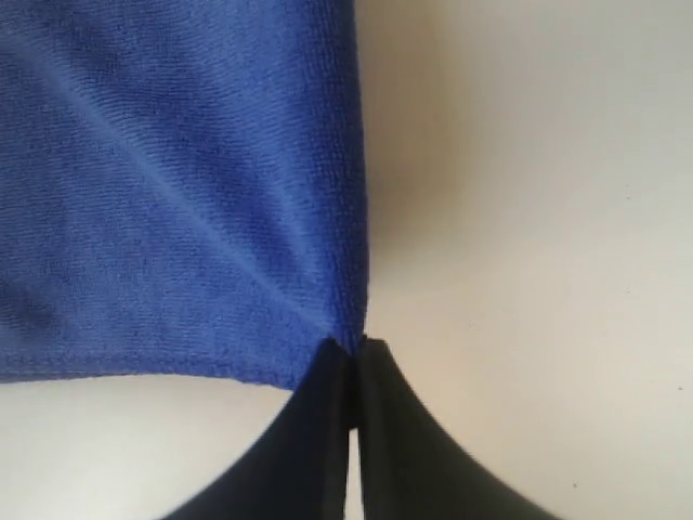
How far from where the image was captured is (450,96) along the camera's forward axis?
16.2 cm

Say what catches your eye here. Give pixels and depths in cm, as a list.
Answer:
- blue towel [172,183]: 16.0 cm

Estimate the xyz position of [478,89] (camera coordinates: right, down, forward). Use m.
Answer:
(0.040, -0.044, 0.161)

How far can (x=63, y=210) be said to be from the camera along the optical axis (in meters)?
0.173

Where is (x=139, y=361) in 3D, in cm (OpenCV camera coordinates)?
(-6.8, 4.1, 17.6)

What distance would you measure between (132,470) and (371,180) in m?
0.129

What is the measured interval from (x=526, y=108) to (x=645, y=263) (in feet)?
0.194

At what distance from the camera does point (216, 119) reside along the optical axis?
157 mm

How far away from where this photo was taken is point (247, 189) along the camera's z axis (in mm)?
155

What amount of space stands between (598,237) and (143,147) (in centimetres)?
14.0

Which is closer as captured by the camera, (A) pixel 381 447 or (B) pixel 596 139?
(A) pixel 381 447

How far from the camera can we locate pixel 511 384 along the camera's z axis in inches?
6.74

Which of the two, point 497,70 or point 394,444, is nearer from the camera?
point 394,444

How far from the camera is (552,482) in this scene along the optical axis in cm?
17.4

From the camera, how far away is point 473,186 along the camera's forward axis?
0.165m

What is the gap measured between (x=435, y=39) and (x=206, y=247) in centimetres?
9.4

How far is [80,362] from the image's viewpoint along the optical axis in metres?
0.179
